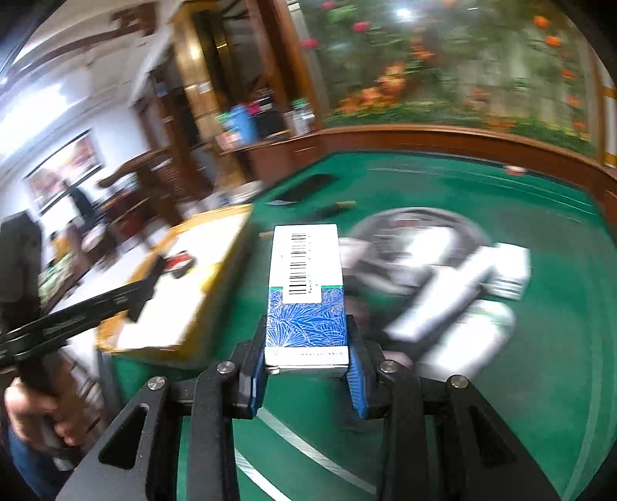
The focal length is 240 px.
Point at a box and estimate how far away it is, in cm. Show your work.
Position in the image: (307, 324)
Endpoints: (268, 299), (344, 299)
Size in the image = 344 - 268 = 76 px
Physical size ≈ 3.3 cm
Depth = focal length * physical size / size in the image = 240 * 3.3 / 76 = 10.4 cm
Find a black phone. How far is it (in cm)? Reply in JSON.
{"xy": [313, 183], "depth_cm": 51.9}
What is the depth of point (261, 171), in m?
1.776
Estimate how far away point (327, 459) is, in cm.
12.4
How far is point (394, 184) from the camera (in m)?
0.441
